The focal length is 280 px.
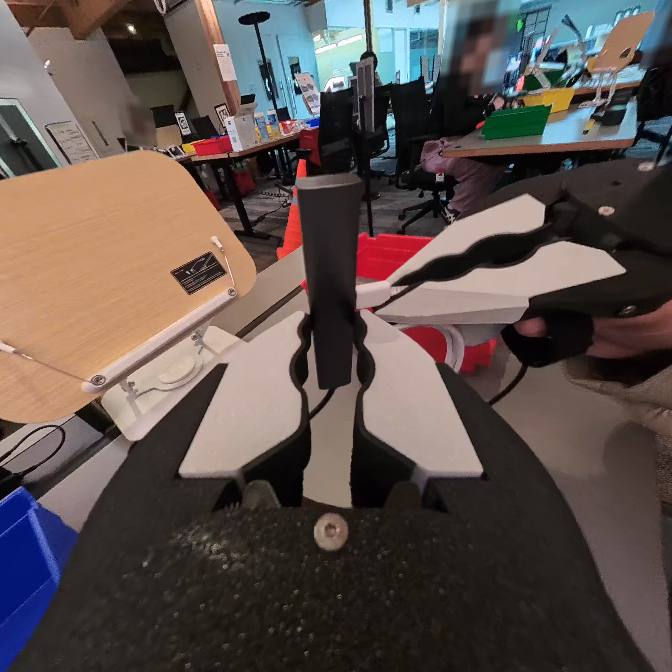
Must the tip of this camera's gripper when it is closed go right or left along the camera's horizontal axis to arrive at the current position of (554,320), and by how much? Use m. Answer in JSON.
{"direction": "right", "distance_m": 0.106}

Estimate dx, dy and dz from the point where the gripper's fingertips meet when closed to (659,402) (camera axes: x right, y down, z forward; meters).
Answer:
(0.212, 0.053, 0.041)

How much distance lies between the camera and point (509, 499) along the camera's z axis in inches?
2.26

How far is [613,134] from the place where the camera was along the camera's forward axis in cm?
117.6

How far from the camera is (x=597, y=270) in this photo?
11.8cm

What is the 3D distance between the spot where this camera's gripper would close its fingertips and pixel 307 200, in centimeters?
6.2

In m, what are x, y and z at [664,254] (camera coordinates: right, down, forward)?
(0.134, -0.033, 0.115)

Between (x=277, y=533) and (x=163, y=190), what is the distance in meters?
0.486

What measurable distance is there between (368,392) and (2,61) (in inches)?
287.42

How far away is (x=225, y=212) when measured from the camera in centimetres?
403.7

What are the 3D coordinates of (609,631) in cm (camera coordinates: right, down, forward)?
(4.1, 4.4, 4.2)

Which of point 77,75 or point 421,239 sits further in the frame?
point 77,75

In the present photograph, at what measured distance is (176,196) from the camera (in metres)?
0.409

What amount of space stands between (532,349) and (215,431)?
0.536 feet

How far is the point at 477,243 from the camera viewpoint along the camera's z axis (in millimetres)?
139

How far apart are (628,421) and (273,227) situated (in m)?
3.267

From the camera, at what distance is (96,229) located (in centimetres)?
34.4

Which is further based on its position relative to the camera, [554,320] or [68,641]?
[554,320]

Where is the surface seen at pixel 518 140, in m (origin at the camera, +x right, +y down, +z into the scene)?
(0.893, -0.958, 1.382)

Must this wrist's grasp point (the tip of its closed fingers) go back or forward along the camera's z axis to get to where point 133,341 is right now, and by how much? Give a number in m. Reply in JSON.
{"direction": "forward", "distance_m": 0.206}

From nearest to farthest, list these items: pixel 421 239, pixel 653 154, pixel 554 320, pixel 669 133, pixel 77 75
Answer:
pixel 554 320 → pixel 421 239 → pixel 669 133 → pixel 653 154 → pixel 77 75

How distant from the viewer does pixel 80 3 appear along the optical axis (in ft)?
14.967

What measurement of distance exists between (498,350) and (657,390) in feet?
0.817

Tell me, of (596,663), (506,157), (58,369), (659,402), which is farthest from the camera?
(506,157)

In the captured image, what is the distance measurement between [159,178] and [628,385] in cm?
55.5

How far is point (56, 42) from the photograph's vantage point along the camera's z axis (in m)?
4.550

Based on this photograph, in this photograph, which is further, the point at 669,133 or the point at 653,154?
the point at 653,154
